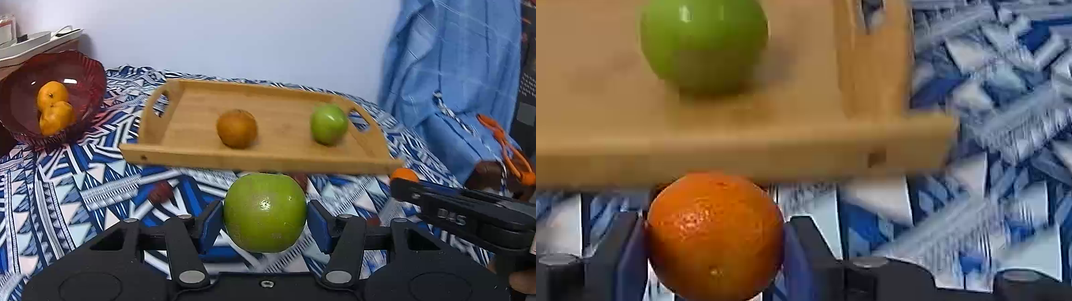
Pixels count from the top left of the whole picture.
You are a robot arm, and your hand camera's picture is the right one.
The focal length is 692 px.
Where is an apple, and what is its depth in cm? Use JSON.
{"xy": [703, 30], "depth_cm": 30.4}
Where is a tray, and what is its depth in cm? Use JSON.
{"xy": [577, 153], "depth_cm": 27.2}
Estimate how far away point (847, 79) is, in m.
0.32
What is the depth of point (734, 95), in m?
0.33
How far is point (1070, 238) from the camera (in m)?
0.23
